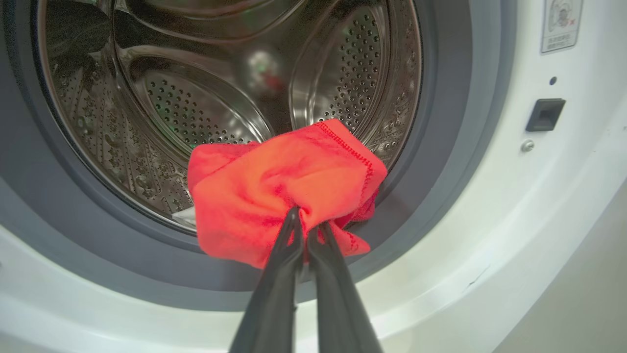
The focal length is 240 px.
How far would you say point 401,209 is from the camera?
17.5 cm

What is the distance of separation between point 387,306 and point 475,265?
8.6 centimetres

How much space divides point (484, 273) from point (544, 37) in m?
0.174

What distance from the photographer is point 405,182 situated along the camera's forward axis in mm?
175

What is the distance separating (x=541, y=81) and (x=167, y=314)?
0.306m

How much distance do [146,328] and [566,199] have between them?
0.339 m

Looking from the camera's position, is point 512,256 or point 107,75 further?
point 107,75

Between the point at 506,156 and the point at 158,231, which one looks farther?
the point at 158,231

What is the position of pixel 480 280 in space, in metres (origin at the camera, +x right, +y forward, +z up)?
(0.140, 0.195, -0.093)

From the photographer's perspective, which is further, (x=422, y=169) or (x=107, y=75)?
(x=107, y=75)

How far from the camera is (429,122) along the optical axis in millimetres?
153

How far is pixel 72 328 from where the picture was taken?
0.594 feet

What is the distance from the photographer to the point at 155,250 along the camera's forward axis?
205 millimetres

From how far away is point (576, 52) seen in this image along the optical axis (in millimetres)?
117

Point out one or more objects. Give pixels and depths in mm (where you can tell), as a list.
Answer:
- dark latch socket (545,113): 135 mm
- clothes (279,191)
- washing machine (490,221): 178 mm
- grey rubber gasket (441,162): 148 mm
- perforated steel drum (196,108)

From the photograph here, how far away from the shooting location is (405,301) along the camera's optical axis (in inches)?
8.66

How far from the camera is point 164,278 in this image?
19.3cm

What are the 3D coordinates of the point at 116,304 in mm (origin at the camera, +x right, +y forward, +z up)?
(-154, 179, -106)
